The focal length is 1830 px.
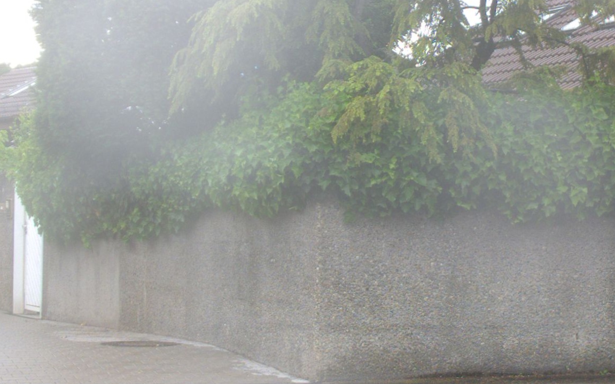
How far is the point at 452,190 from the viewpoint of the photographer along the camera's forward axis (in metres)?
15.1

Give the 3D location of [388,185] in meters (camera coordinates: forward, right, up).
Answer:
(14.94, 0.66, 0.05)

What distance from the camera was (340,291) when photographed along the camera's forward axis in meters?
15.2

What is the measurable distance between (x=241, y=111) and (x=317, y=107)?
108 inches

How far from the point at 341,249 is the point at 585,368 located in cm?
247

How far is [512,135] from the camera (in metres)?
15.1

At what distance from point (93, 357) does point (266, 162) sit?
96.7 inches

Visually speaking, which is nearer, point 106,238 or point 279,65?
point 279,65

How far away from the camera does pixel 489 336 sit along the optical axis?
51.1 feet

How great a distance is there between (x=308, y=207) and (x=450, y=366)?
1800 mm

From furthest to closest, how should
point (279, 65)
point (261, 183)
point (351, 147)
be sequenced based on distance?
1. point (279, 65)
2. point (261, 183)
3. point (351, 147)

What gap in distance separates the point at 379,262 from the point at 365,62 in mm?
3524

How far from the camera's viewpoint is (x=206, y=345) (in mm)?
17470

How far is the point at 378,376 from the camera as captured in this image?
15294 millimetres

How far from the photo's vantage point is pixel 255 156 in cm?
1577

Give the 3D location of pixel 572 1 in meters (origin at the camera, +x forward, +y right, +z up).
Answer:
(14.81, 2.14, 1.53)

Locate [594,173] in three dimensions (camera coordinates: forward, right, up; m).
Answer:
(15.35, 2.41, 0.15)

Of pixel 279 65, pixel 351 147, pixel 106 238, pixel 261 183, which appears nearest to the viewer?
pixel 351 147

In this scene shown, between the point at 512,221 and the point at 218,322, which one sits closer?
the point at 512,221

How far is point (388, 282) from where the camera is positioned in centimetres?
1529

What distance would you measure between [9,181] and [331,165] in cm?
1041

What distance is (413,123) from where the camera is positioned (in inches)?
590

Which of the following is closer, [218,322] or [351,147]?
[351,147]
